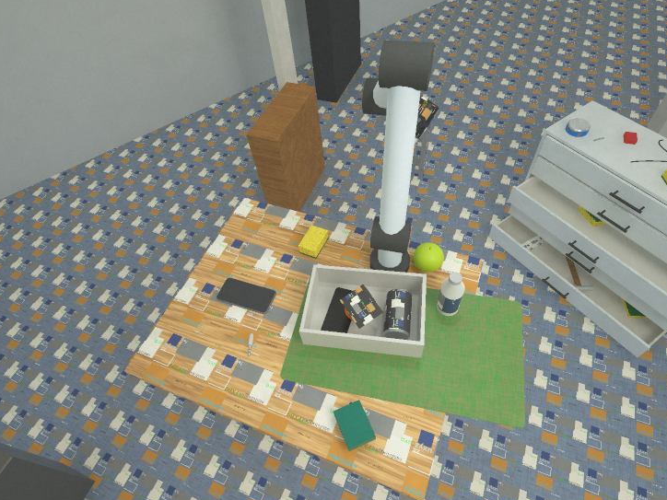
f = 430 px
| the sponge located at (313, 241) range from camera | 1.253 metres |
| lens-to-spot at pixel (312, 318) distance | 1.141 metres |
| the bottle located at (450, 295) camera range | 1.038 metres |
